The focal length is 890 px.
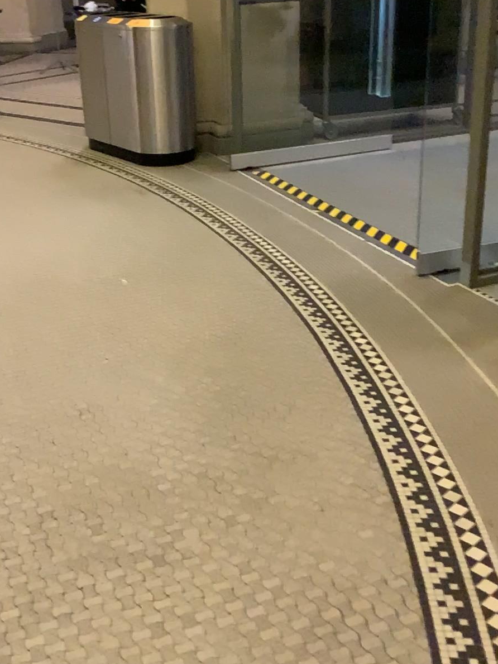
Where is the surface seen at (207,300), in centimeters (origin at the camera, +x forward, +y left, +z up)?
(397, 19, 14)

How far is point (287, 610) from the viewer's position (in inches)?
86.0

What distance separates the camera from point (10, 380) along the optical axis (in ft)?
10.8

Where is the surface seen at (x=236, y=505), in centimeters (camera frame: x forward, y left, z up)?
(258, 4, -50)

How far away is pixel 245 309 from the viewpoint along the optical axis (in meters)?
3.88

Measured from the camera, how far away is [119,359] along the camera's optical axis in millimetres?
3444

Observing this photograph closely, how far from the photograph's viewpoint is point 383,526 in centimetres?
247

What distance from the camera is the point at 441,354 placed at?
3437 millimetres

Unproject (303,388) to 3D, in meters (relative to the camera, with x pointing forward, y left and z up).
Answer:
(3.21, -0.20, -0.20)

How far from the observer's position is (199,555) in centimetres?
238

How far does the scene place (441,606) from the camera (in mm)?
2180

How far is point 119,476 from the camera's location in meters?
2.72
